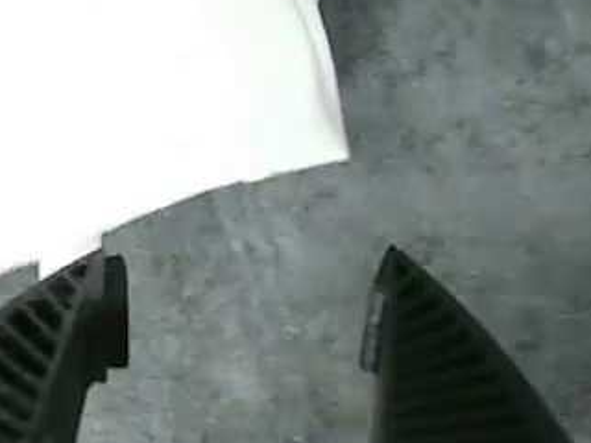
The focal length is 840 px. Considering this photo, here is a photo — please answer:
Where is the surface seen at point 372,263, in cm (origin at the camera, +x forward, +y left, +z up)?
(18.3, -1.6, -0.9)

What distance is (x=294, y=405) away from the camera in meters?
0.198

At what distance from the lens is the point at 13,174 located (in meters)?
0.169

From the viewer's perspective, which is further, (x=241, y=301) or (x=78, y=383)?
(x=241, y=301)

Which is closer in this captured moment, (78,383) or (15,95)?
(78,383)

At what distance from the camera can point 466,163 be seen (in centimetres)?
17.7

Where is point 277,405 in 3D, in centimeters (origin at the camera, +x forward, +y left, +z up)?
(19.8, 0.4, -4.2)

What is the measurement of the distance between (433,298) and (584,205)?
0.248 feet

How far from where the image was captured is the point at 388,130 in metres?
0.173

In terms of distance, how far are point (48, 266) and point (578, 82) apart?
0.116m

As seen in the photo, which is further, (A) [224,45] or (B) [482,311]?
(B) [482,311]

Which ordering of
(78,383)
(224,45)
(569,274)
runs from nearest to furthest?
(78,383), (224,45), (569,274)

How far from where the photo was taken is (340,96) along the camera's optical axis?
170mm

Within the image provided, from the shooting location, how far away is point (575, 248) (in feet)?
0.622

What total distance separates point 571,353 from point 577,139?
5.0 centimetres

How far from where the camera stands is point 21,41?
159mm

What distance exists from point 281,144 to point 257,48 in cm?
2.0

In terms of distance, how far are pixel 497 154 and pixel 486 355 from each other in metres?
0.074

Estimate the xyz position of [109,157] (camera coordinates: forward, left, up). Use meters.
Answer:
(0.169, 0.038, 0.013)

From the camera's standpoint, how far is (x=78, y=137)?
167 mm

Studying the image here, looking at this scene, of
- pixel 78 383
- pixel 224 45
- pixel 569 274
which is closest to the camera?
pixel 78 383

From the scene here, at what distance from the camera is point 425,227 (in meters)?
0.181
